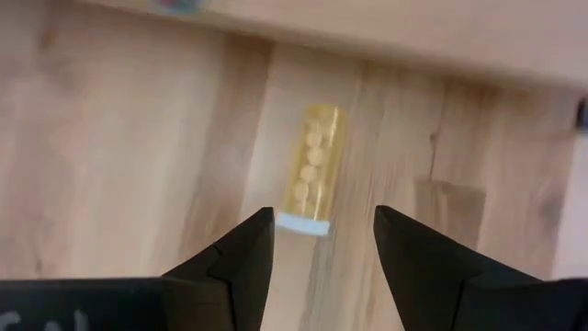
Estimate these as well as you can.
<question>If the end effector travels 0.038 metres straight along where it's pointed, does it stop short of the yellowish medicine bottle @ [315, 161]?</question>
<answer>yes</answer>
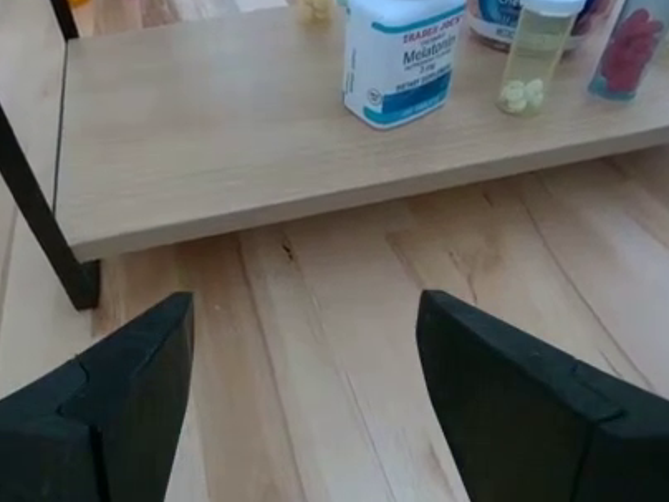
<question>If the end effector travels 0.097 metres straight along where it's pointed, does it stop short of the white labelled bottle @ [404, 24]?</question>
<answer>yes</answer>
